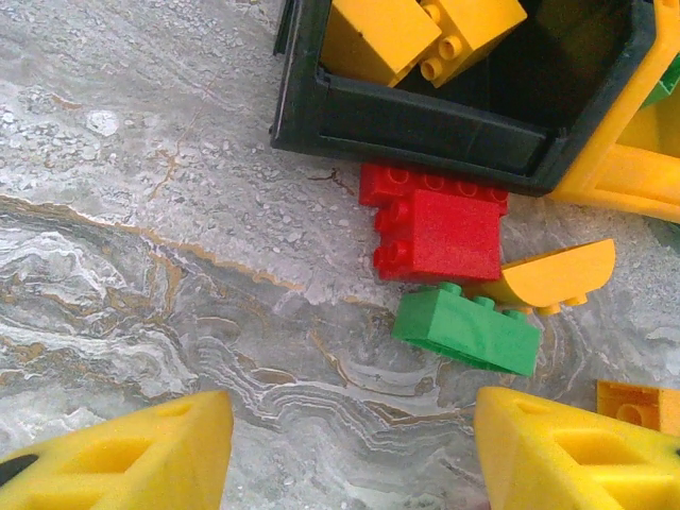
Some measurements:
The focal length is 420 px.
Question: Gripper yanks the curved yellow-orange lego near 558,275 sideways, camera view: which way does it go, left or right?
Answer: left

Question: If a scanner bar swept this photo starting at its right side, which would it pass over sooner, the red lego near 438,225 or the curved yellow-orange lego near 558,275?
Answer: the curved yellow-orange lego

